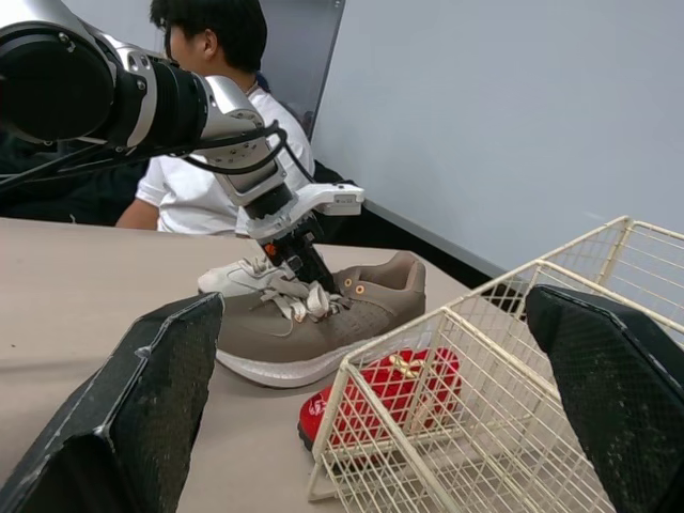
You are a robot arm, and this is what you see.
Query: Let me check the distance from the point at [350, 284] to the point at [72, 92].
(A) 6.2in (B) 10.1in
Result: (B) 10.1in
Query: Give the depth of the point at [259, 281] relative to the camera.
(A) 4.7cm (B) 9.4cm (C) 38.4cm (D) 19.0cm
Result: (C) 38.4cm
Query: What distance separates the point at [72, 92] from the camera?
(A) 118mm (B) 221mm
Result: (B) 221mm
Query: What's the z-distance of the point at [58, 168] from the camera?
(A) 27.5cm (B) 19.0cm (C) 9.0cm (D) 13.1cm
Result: (A) 27.5cm
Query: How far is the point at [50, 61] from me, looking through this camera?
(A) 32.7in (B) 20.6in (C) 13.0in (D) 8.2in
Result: (D) 8.2in
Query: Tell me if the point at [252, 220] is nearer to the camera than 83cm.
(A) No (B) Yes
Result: (B) Yes
